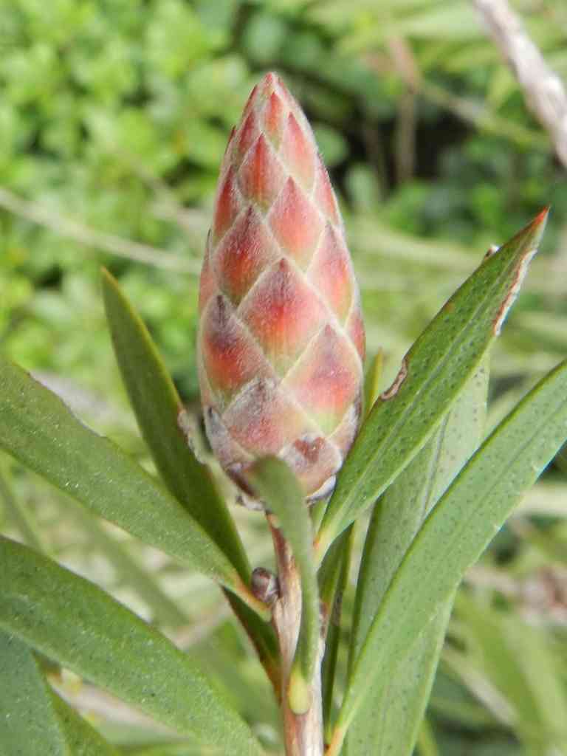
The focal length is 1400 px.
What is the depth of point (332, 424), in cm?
9.2
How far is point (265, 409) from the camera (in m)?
0.090
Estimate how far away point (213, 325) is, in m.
0.090
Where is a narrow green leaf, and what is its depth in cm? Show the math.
Location: (178, 452)
Edges: (102, 277), (277, 672)
Apparent span = √((277 - 102)² + (672 - 277)²) = 432 px
Actual span ≈ 3.2 cm
Depth = focal length · actual span / apparent span = 1400 · 3.2 / 432 = 10.4 cm
